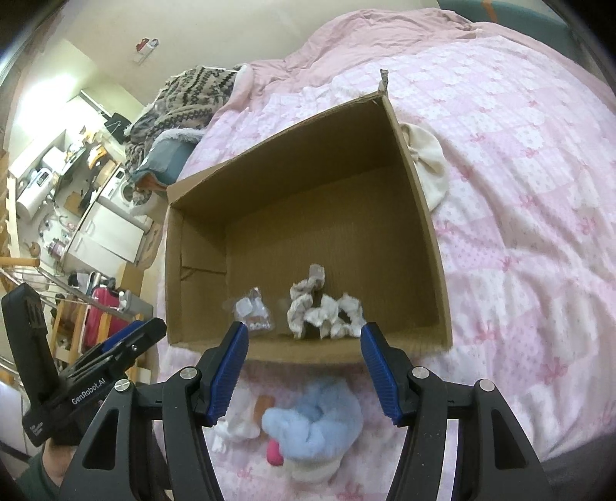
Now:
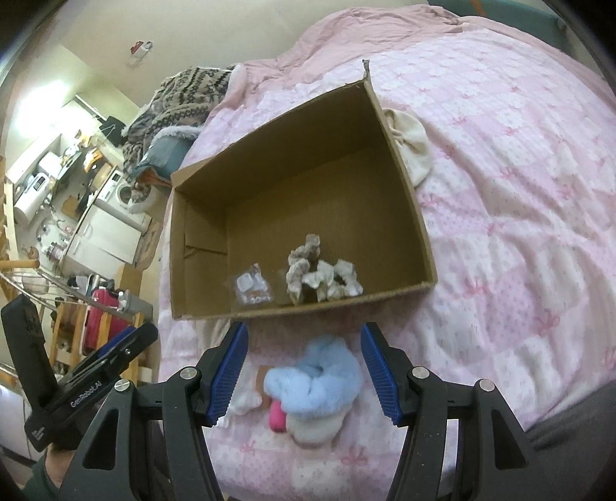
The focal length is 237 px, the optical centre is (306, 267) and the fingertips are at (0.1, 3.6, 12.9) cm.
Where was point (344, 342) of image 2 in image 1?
[345, 383]
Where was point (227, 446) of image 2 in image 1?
[224, 470]
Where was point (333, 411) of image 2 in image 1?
[331, 456]
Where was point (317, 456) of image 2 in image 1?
[314, 491]
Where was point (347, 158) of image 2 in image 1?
[358, 177]
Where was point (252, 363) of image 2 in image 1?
[251, 391]
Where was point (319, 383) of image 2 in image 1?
[318, 428]
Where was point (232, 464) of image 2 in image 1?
[229, 488]
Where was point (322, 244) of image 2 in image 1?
[327, 275]
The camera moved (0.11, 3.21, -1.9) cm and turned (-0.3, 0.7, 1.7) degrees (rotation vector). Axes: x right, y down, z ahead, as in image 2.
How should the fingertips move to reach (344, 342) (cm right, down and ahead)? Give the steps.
In image 1: (345, 383)
Lens distortion: too large to triangulate
Depth by eye ≈ 20.8 cm
Right of the camera ≈ 3.5 cm
Down from the camera ≈ 6.9 cm
From the fingertips = (right, down, depth) − fingertips = (3.5, 6.9, 20.8) − (0.1, 3.6, 12.9) = (3.4, 3.3, 7.9) cm
Is that point where the fingertips would close? no
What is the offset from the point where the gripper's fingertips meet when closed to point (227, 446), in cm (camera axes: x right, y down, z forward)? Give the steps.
In image 1: (224, 470)
Lens distortion: too large to triangulate
Depth by eye ≈ 22.0 cm
Right of the camera ≈ -9.7 cm
Down from the camera ≈ 22.3 cm
From the fingertips = (right, down, depth) − fingertips = (-9.7, 22.3, 22.0) − (0.1, 3.6, 12.9) = (-9.8, 18.7, 9.1) cm
Is that point where the fingertips would close? no
